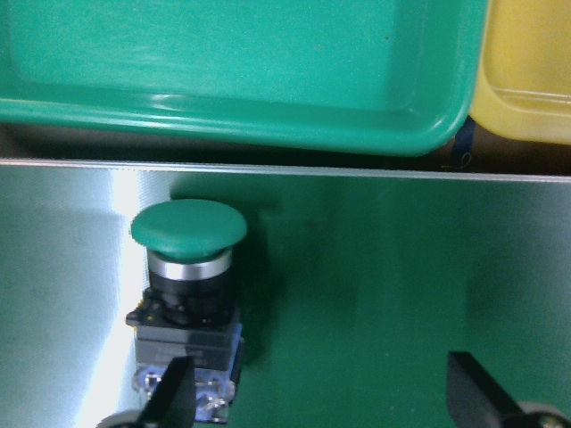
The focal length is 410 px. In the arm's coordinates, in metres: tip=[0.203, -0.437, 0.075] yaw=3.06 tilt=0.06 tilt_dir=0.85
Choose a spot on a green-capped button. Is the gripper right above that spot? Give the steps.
Green-capped button: at (187, 231)
Going straight down, the gripper lands at: (317, 350)
Gap right in the image: about -0.043 m
Gap up in the image: about 0.057 m
Image right, in the arm's axes = (cos(yaw), sin(yaw)) = (cos(3.06), sin(3.06)) = (-0.997, 0.082)
Image up, in the arm's axes = (-sin(yaw), cos(yaw)) = (-0.082, -0.997)
Move = gap right * image right + gap up * image up = -0.043 * (-0.997, 0.082) + 0.057 * (-0.082, -0.997) = (0.038, -0.060) m
Target = tip + move = (0.203, -0.437) + (0.038, -0.060) = (0.241, -0.497) m
Distance to move = sqrt(0.038^2 + (-0.060)^2) = 0.071 m
Lined up (within 0.02 m)? 0.071 >= 0.02, so no
